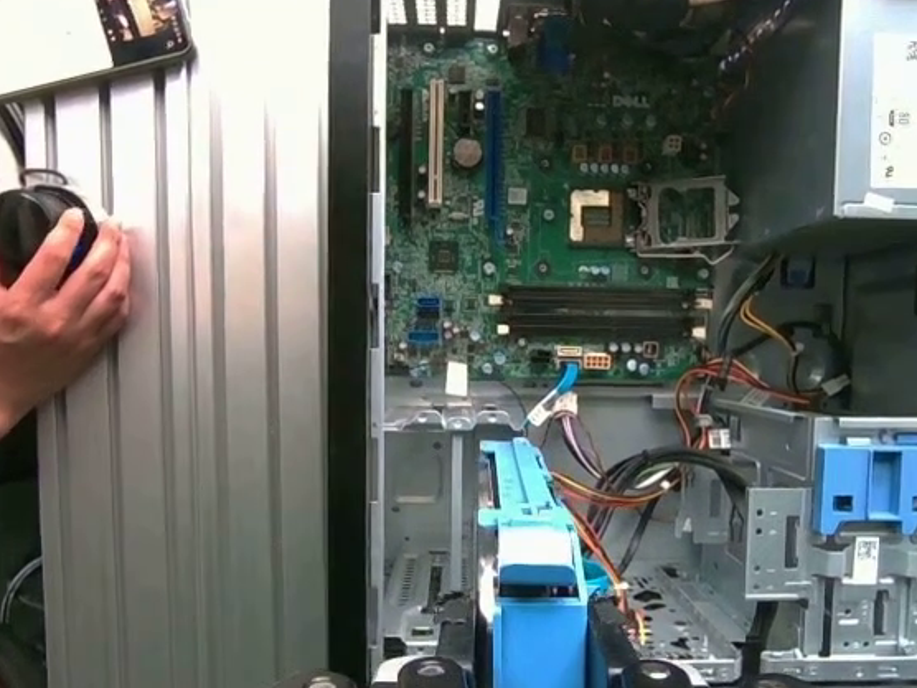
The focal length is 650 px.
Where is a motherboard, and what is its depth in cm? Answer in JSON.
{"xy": [559, 220], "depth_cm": 48.0}
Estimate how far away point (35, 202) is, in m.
0.439
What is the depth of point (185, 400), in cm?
49.0
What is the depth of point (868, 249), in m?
0.447
